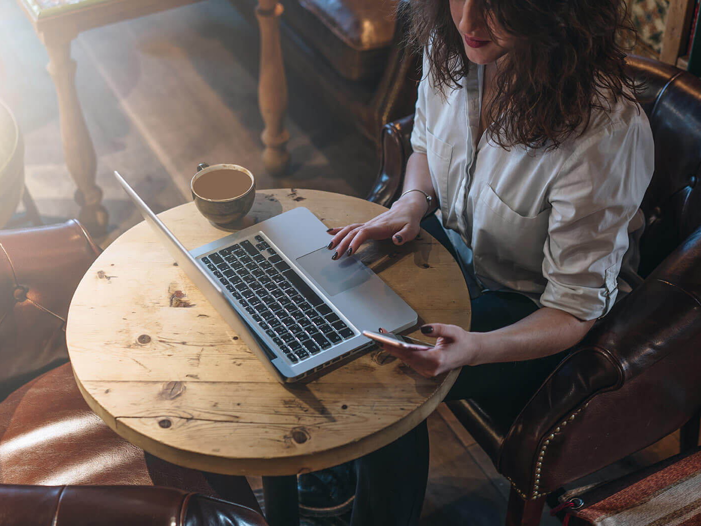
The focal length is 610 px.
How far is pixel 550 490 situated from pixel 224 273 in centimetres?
74

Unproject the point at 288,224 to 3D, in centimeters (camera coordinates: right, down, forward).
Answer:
(-12, -8, 122)

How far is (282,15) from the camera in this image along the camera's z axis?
2.69 metres

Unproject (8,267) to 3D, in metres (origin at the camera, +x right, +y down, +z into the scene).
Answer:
(-0.67, 0.01, 1.19)

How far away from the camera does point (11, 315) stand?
1.22 metres

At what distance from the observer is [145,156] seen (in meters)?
2.65

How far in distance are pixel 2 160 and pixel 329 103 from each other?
1394 millimetres

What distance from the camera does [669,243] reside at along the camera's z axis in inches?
51.8

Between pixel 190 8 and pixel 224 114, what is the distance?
3.64 feet

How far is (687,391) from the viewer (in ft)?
3.97

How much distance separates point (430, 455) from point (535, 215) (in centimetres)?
82

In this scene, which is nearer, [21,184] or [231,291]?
[231,291]

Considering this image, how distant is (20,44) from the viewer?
3.34 metres

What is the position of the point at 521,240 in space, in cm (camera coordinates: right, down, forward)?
(32, -4, 116)

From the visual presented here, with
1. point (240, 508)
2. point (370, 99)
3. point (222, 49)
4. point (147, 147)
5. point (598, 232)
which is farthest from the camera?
point (222, 49)

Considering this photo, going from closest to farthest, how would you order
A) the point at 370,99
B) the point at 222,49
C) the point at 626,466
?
the point at 626,466 → the point at 370,99 → the point at 222,49

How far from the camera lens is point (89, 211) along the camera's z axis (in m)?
2.31

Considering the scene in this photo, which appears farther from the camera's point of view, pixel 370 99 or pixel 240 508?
pixel 370 99

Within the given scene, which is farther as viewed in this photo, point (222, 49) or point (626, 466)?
point (222, 49)

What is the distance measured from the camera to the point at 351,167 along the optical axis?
258cm

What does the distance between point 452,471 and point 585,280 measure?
0.78 metres

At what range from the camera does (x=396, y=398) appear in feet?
3.04

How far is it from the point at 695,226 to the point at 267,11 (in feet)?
5.18
